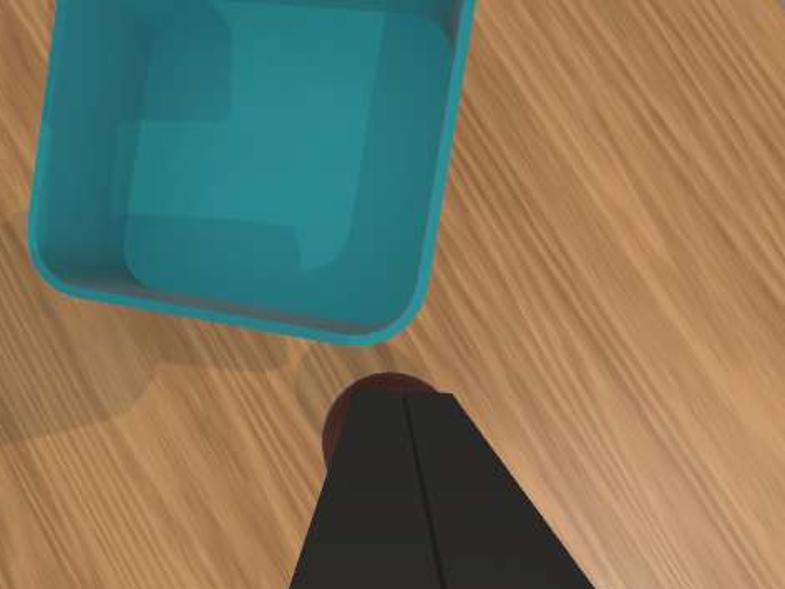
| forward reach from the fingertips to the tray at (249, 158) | 11.4 cm |
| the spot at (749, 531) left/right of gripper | Right |
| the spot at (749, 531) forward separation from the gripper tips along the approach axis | 3.6 cm |
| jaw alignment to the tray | Left by 4.3 cm; up by 1.3 cm |
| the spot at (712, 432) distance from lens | 15.5 cm |
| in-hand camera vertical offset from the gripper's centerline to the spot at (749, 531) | Down by 8.4 cm |
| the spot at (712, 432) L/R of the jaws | Right |
